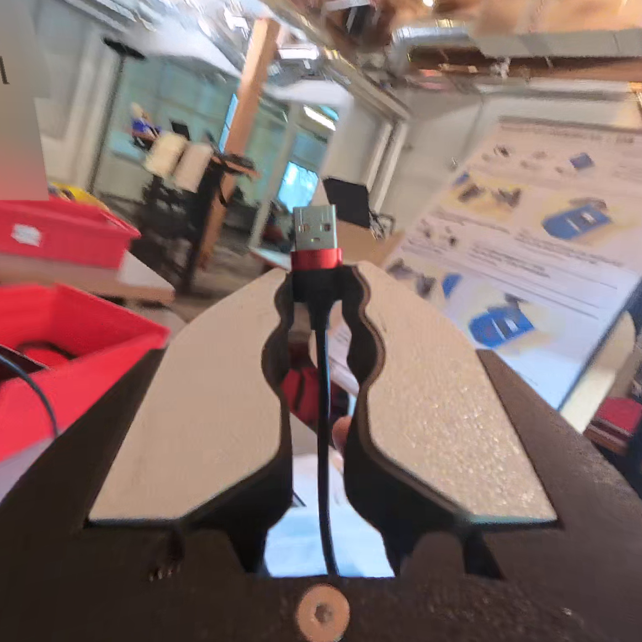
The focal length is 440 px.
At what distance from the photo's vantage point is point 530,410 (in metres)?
0.081

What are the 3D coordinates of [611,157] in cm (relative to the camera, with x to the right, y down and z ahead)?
(35.0, -19.9, 52.7)

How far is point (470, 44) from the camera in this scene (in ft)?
11.275

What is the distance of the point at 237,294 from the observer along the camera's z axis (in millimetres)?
113

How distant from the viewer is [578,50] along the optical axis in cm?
290.1

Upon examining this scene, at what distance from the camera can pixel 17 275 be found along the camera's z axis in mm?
825

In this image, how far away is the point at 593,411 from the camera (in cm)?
41.7

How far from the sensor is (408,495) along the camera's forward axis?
6.8cm

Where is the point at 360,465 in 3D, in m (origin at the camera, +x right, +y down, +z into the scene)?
(0.006, 0.024, 0.076)

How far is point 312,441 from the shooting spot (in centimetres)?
71.5

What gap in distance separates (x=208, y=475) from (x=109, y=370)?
1.798 ft

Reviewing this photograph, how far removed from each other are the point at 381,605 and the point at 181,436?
1.61 inches

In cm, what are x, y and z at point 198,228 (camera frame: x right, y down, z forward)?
(-106.1, -80.5, 379.5)

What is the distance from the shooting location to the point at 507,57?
3.527 metres
